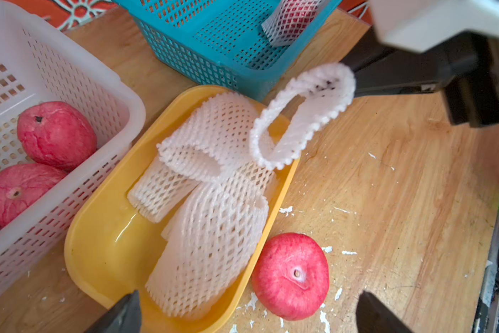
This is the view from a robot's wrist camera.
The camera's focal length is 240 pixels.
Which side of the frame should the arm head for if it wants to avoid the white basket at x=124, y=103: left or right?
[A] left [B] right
B
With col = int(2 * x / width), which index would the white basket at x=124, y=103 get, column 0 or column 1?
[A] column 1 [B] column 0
B
